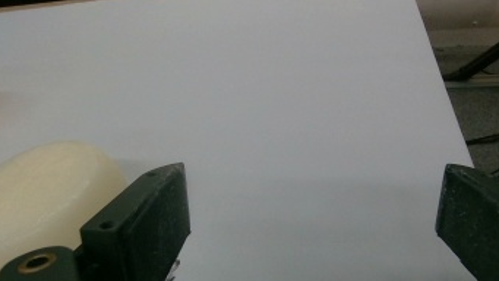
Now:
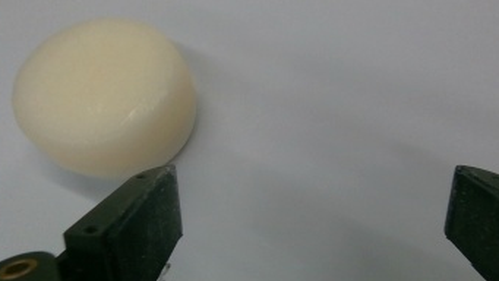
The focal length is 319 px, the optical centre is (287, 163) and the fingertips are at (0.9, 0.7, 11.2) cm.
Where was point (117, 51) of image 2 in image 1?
[48, 164]
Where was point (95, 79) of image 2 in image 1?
[24, 190]
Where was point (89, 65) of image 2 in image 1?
[21, 180]
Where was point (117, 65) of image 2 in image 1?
[46, 173]
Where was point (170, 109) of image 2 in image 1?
[95, 196]
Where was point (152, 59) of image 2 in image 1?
[79, 161]
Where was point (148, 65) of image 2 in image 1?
[74, 166]
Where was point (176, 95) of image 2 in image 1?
[100, 182]
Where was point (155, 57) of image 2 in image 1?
[82, 159]
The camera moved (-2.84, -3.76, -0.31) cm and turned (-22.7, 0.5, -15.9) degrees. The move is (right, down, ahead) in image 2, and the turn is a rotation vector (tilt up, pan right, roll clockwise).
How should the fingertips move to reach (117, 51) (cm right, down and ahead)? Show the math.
In image 1: (48, 164)
Lens distortion: small
Without the rotation = (48, 164) rotated by (22.7, -0.5, 15.9) degrees = (41, -47)
Parallax in y = -47 − 51 = -98 px
Pixels from centre = -47 − 163 = -210 px
Depth = (focal length × move down − pixels from centre × move ahead) ÷ parallax = (319 × (-3.76) − (-210) × (-0.31)) ÷ (-98) = (-1199.44 − 65.1) ÷ (-98) = -1264.54 ÷ (-98) = 12.9 cm
Right of the camera = (x − centre x) × depth ÷ focal length = (117 − 287) × 12.9 ÷ 319 = -6.9 cm
Down from the camera = (y − centre y) × depth ÷ focal length = (51 − 163) × 12.9 ÷ 319 = -4.5 cm
From the fingertips = (right, down, depth) − fingertips = (-6.9, -4.5, 12.9) − (0.9, 0.7, 11.2) = (-7.8, -5.2, 1.7) cm
Between the fingers? no
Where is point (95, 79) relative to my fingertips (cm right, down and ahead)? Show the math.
In image 1: (24, 190)
Lens distortion: small
Without the rotation = (24, 190) rotated by (22.7, -0.5, 15.9) degrees = (15, -23)
Parallax in y = -23 − 79 = -102 px
Pixels from centre = -23 − 163 = -186 px
Depth = (focal length × move down − pixels from centre × move ahead) ÷ parallax = (319 × (-3.76) − (-186) × (-0.31)) ÷ (-102) = (-1199.44 − 57.66) ÷ (-102) = -1257.1 ÷ (-102) = 12.3 cm
Right of the camera = (x − centre x) × depth ÷ focal length = (95 − 287) × 12.3 ÷ 319 = -7.4 cm
Down from the camera = (y − centre y) × depth ÷ focal length = (79 − 163) × 12.3 ÷ 319 = -3.2 cm
From the fingertips = (right, down, depth) − fingertips = (-7.4, -3.2, 12.3) − (0.9, 0.7, 11.2) = (-8.3, -3.9, 1.1) cm
Between the fingers? no
